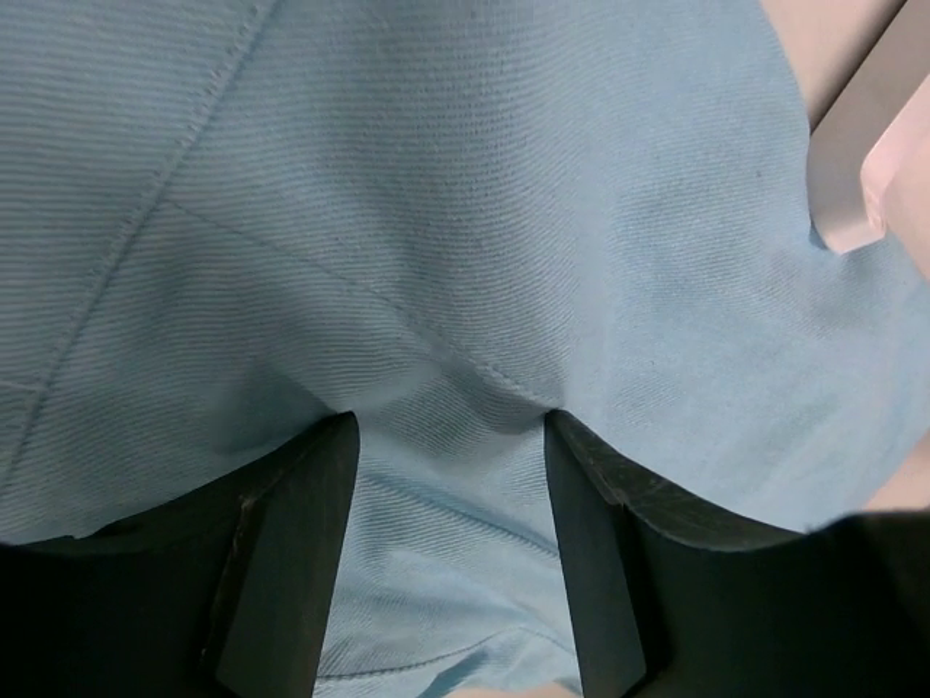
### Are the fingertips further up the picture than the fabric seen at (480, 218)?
no

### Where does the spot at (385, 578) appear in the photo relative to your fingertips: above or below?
below

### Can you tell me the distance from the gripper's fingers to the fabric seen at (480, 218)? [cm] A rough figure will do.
approx. 6 cm

